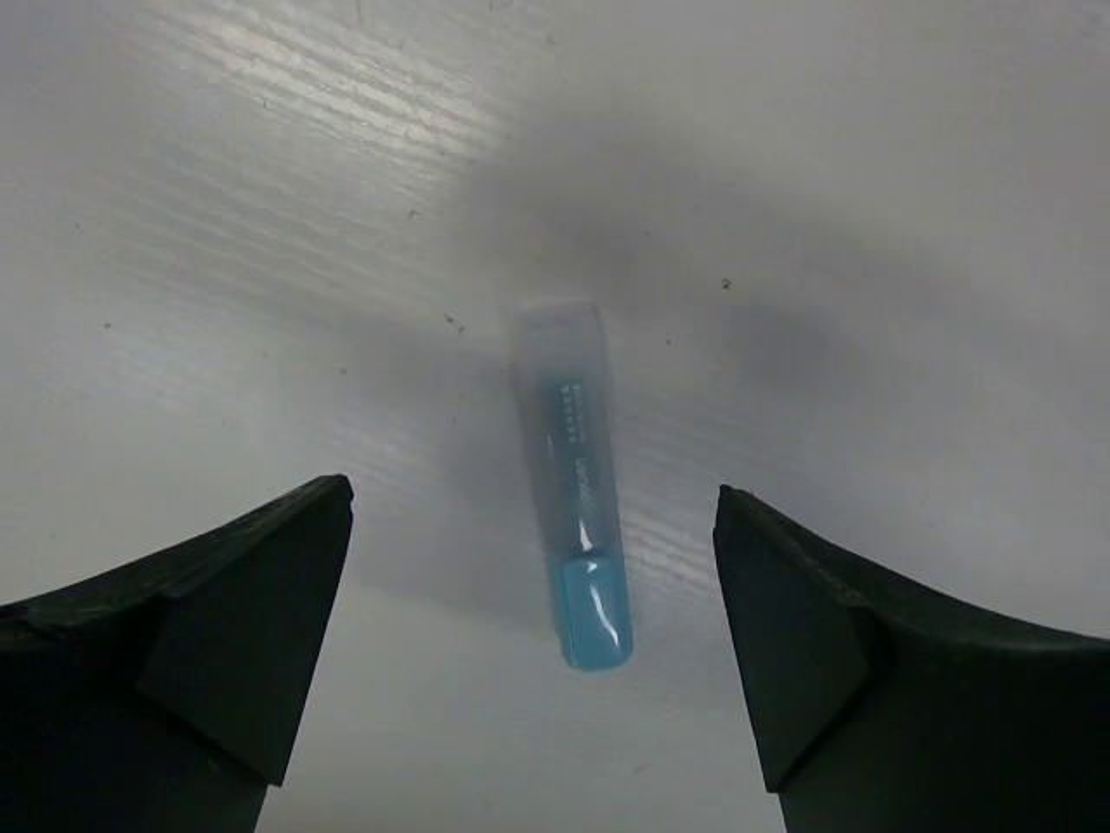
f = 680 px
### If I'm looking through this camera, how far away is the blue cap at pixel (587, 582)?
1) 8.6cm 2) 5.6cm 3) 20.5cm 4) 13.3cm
3)

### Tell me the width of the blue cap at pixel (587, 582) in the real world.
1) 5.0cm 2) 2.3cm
2)

